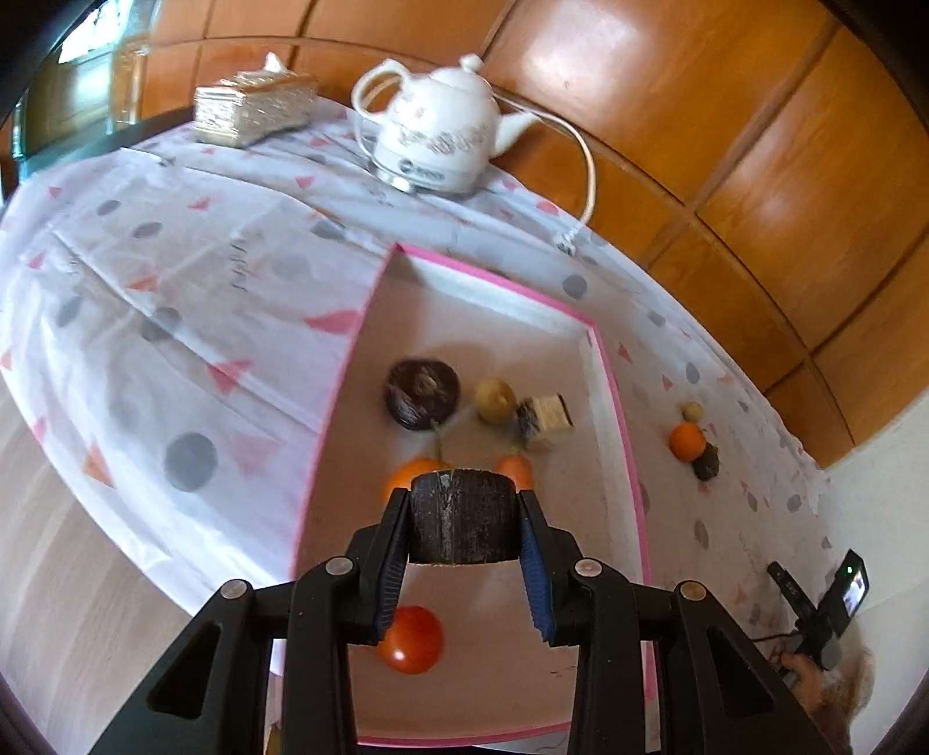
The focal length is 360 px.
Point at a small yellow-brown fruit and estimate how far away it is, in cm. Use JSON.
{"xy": [495, 399], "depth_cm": 20.9}
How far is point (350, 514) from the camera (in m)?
0.160
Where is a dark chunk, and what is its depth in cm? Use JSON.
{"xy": [463, 514], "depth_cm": 9.4}
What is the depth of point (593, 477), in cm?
23.5
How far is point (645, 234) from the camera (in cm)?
45.7
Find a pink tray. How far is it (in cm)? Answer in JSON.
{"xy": [612, 403], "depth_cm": 25.1}
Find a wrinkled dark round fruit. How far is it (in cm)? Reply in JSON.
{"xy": [422, 392], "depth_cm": 18.9}
